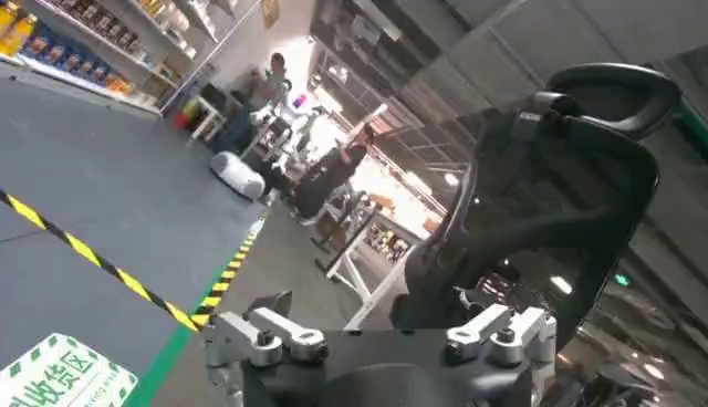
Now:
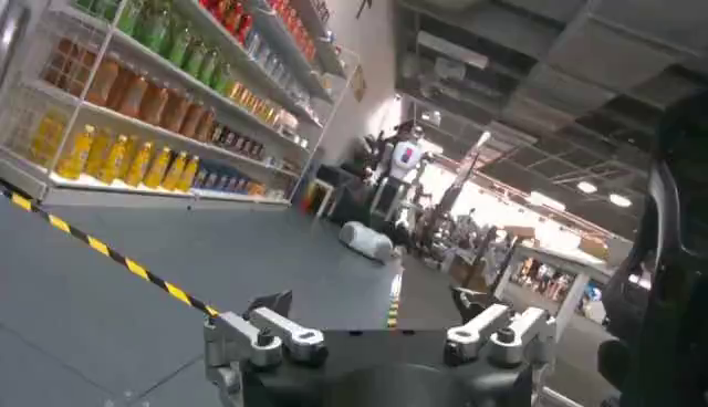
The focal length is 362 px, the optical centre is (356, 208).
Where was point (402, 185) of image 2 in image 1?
[287, 129]
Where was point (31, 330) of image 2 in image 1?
out of view
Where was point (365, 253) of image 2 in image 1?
[234, 187]
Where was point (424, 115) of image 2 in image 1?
[331, 68]
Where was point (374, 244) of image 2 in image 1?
[245, 181]
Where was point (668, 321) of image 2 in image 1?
[436, 282]
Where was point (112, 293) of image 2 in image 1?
out of view
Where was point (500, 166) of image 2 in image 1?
[388, 140]
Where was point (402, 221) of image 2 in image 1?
[279, 165]
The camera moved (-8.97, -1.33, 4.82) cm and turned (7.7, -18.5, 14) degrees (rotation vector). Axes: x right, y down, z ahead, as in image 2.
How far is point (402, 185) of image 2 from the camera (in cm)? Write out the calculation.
Match in image 1: (287, 129)
Lens distortion: small
Without the rotation = (287, 129) rotated by (-7.7, 18.5, -14) degrees = (394, 184)
Disparity in x = 394 − 402 = -8 px, too small to triangulate
Depth by eye ≈ 464.9 cm
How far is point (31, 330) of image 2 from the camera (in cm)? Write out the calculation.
Match in image 1: out of view, so can't triangulate
Depth by eye ≈ 80.2 cm
